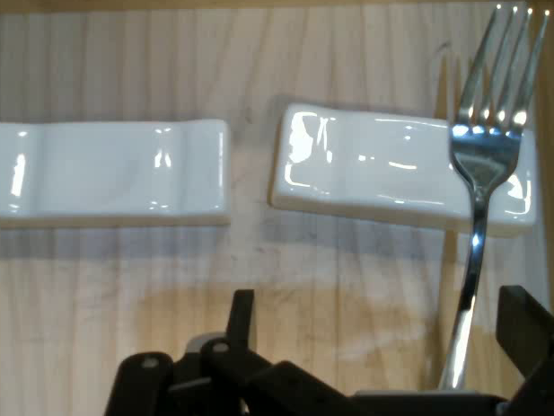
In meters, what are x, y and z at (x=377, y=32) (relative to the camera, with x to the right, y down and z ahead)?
(0.046, -0.081, 0.252)

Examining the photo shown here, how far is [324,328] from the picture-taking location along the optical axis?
0.23m

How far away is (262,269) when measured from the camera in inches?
9.38

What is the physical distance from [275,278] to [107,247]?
7.6 cm

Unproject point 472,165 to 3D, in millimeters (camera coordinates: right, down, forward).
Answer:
(80, -17, 224)

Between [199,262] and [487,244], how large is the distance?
12.6cm

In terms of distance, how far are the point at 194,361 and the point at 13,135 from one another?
0.15 metres

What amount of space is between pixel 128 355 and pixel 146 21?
0.15 m

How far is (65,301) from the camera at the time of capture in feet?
0.78

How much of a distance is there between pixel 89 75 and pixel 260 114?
0.08 metres

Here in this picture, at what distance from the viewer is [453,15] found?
253 millimetres

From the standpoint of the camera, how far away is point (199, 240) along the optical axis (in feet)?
0.79

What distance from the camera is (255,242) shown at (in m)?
0.24

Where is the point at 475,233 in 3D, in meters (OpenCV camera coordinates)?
(0.081, 0.010, 0.222)

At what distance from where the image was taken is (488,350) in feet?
0.76

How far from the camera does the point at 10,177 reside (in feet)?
0.75

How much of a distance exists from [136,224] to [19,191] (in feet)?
0.16

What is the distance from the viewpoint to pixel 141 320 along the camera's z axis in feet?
0.78
